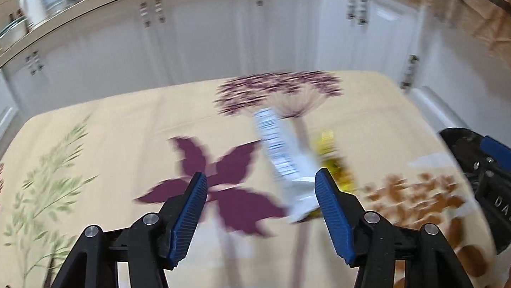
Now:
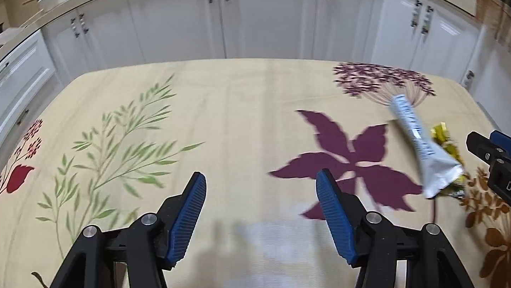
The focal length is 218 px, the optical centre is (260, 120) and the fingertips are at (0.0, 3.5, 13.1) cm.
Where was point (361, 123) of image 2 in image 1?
[226, 145]
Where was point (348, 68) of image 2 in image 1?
[235, 83]
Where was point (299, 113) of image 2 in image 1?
[169, 141]
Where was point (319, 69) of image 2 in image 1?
[202, 92]
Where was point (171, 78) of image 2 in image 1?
[88, 117]
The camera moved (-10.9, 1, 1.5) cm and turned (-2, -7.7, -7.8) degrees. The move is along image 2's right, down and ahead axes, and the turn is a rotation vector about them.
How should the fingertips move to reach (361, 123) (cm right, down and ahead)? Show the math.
Same point in image 1: (226, 145)
Lens distortion: too large to triangulate
Estimated depth ≈ 20.8 cm
Right of the camera ≈ 10.3 cm
Down from the camera ≈ 0.3 cm
Offset = (right, down, depth) − fingertips = (10.3, 0.3, 20.8) − (0.0, 3.5, 13.1) = (10.3, -3.2, 7.7) cm
If I closed now, would that point be between the fingertips? no
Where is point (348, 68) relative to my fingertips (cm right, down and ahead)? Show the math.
Same point in image 1: (235, 83)
Lens distortion: too large to triangulate
Estimated depth ≈ 28.3 cm
Right of the camera ≈ 12.4 cm
Down from the camera ≈ -7.4 cm
Offset = (right, down, depth) − fingertips = (12.4, -7.4, 28.3) − (0.0, 3.5, 13.1) = (12.4, -10.9, 15.2) cm
If I closed now, would that point be between the fingertips? no
